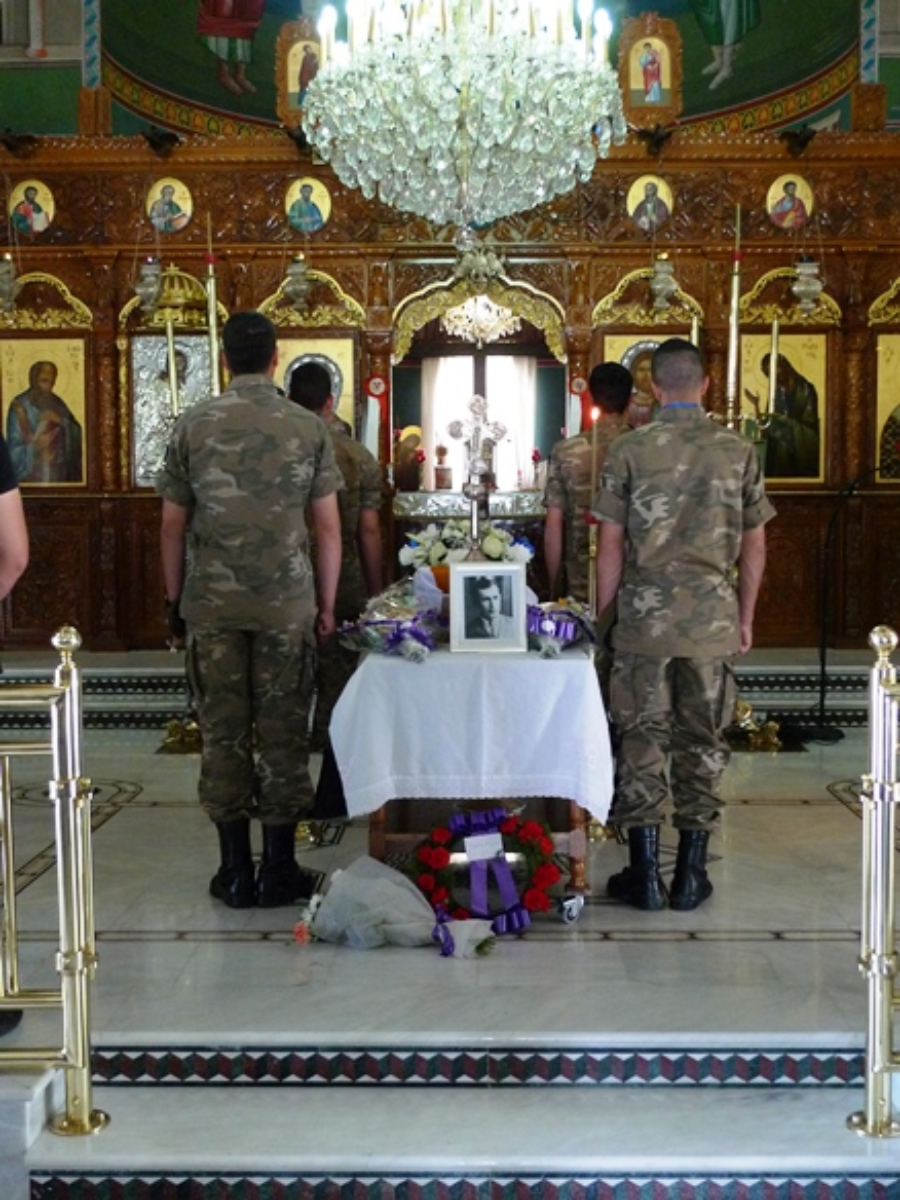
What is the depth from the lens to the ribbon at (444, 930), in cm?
389.2
